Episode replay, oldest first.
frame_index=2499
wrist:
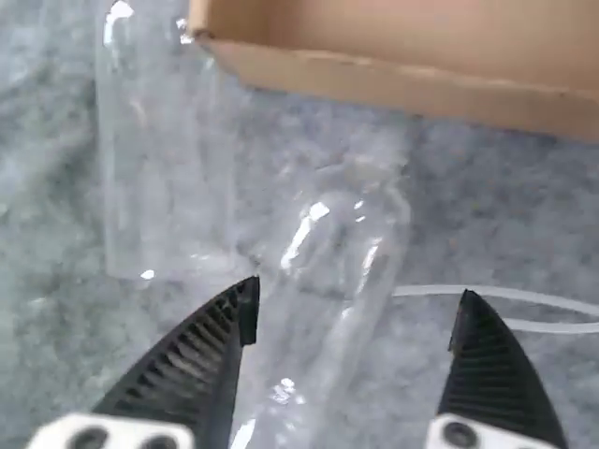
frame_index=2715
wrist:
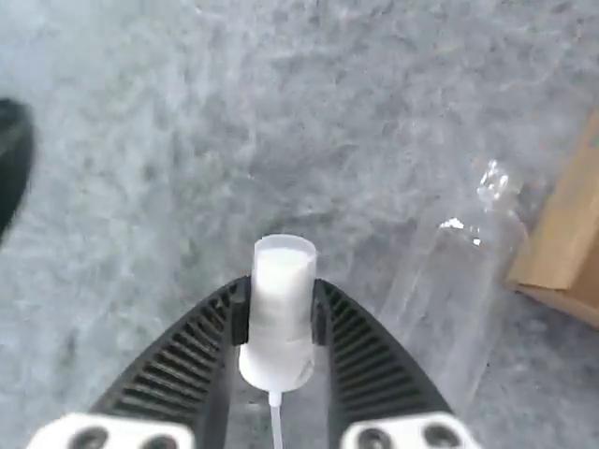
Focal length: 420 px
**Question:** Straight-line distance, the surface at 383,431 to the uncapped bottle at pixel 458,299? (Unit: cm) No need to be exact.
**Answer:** Somewhere around 12 cm.

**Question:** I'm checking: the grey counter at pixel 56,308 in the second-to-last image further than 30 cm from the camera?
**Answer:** No.

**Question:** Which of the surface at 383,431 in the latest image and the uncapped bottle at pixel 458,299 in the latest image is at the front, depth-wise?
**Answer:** The surface at 383,431 in the latest image is nearer.

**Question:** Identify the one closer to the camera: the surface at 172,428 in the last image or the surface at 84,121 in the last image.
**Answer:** The surface at 172,428 in the last image is closer to the camera.

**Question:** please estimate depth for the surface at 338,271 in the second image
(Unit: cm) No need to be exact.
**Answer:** The camera is 20 cm from the surface at 338,271 in the second image.

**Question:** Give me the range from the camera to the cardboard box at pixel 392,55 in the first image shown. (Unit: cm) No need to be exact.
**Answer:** Roughly 16 cm.

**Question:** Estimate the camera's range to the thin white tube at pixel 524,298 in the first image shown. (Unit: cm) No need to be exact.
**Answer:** It's roughly 15 cm from the lens.

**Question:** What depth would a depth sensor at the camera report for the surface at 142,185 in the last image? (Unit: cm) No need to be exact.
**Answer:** Approximately 22 cm.

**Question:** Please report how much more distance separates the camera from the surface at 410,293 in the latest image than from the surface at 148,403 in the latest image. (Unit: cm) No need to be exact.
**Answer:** I'd say 11 cm.

